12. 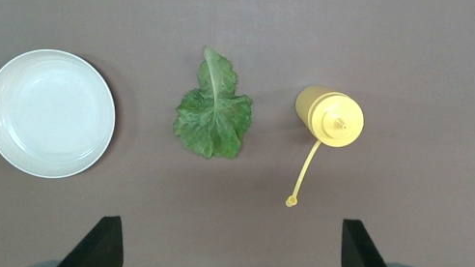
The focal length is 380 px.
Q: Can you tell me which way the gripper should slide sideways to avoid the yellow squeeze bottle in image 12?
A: left
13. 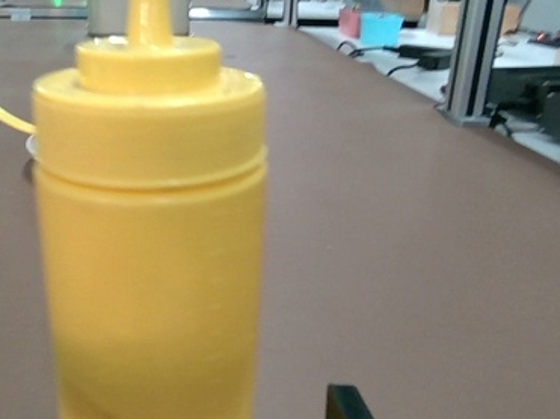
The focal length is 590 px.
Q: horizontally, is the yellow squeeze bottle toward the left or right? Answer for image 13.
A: left
